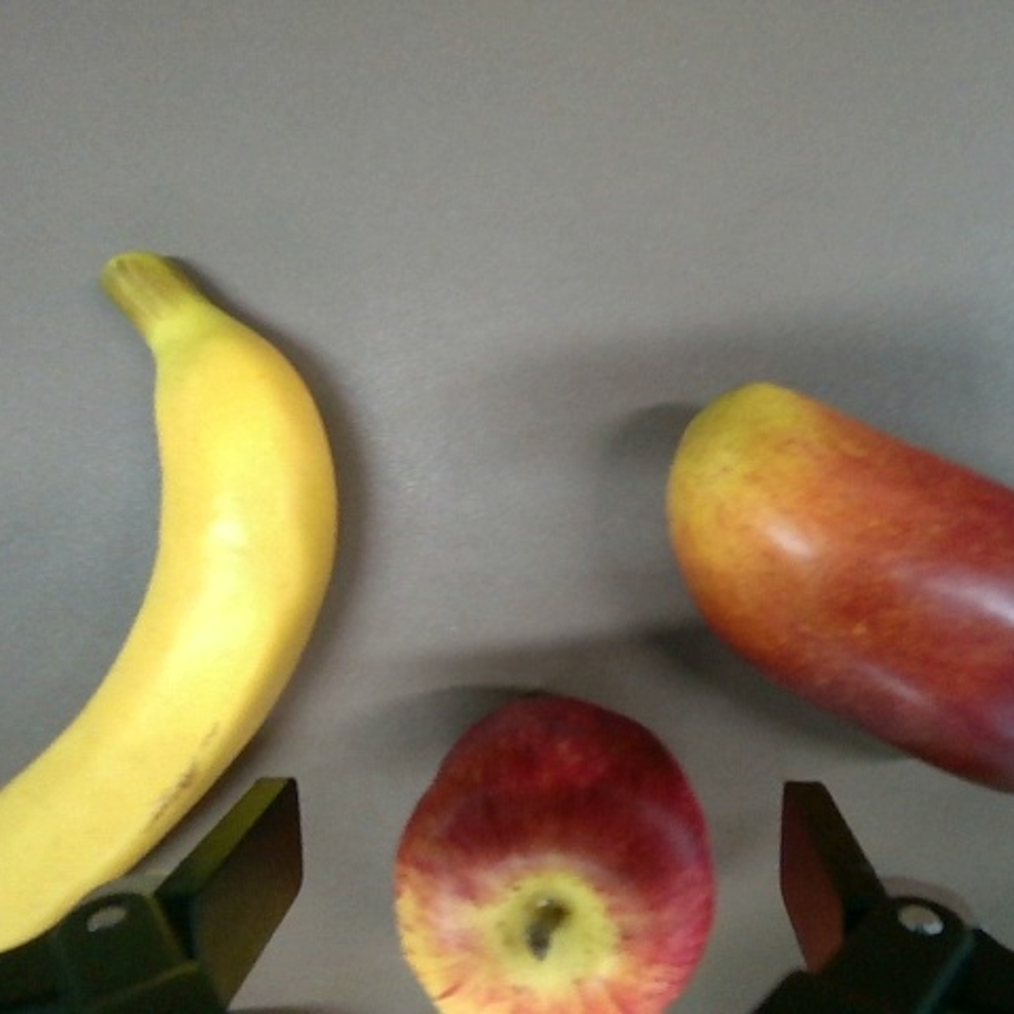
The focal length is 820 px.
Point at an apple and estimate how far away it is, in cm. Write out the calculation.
Location: (554, 854)
Edge pixels: (398, 854), (708, 854)
Span in pixels = 708 - 398 = 310 px
Physical span ~ 6.6 cm
Depth = focal length * physical span / span in pixels = 820 * 6.6 / 310 = 17.5 cm
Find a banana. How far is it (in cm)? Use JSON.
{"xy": [208, 660], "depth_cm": 18.7}
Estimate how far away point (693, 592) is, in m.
0.192
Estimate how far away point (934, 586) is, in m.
0.164
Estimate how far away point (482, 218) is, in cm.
21.1
